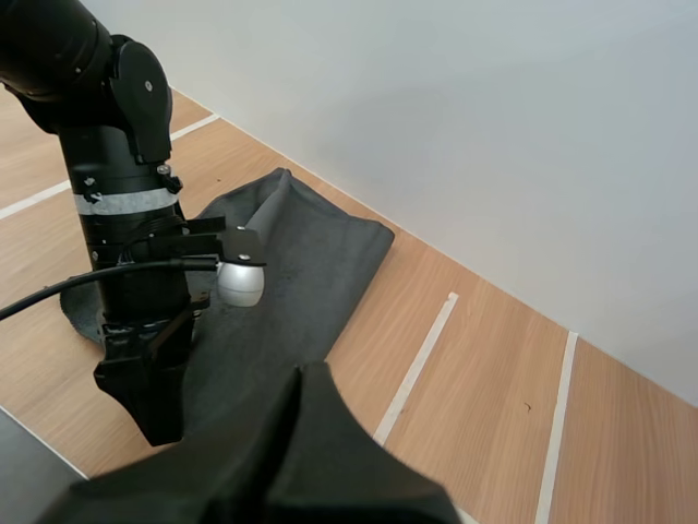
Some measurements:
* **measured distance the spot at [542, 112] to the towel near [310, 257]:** 11.7 inches.
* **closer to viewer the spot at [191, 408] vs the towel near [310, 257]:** The spot at [191, 408].
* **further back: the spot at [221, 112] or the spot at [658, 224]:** The spot at [221, 112].
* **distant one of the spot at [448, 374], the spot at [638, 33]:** The spot at [448, 374].
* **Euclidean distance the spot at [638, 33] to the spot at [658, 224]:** 7.5 inches.
